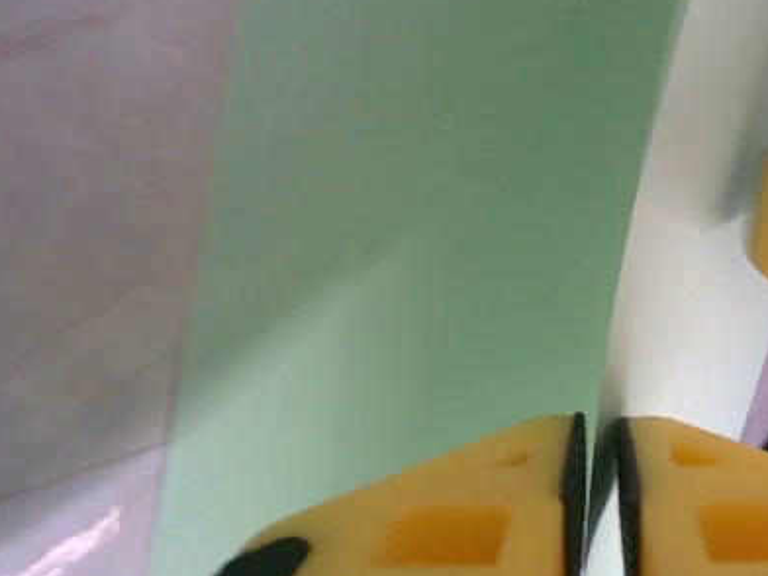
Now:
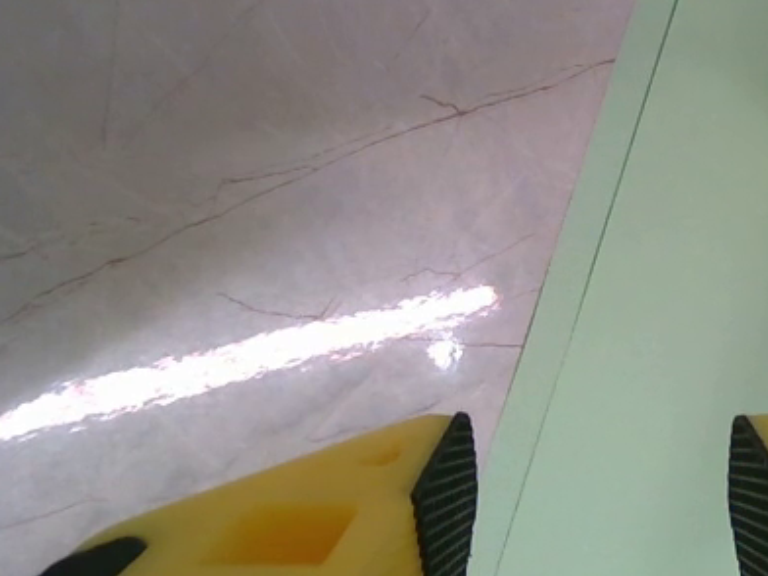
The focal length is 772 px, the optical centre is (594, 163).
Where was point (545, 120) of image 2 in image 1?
[109, 81]
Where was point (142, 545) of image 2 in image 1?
on the gripper
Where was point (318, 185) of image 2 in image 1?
out of view
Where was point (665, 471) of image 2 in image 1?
hidden
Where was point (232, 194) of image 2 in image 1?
out of view
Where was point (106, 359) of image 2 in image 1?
out of view
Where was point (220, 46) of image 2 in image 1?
out of view
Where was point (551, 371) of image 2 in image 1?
[231, 453]
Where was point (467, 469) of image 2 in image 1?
on the gripper
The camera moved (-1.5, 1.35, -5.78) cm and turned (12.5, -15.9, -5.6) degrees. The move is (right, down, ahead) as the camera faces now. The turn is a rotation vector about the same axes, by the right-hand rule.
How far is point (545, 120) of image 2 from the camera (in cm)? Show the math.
In image 1: (109, 81)
Lens distortion: small
Corrected for the turn = (109, 81) rotated by (-12.5, 15.9, 5.6) degrees = (372, 219)
Shift in x = 372 - 545 = -173 px
Pixels from centre = 372 - 594 = -222 px
Depth = (focal length * move right - pixels from centre * move ahead) / shift = (772 * (-1.5) - (-222) * (-5.78)) / (-173) = (-1158 - 1283.16) / (-173) = -2441.16 / (-173) = 14.1 cm
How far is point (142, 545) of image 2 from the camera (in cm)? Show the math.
In image 1: it moves with the camera, so can't triangulate
Estimated depth ≈ 6.2 cm
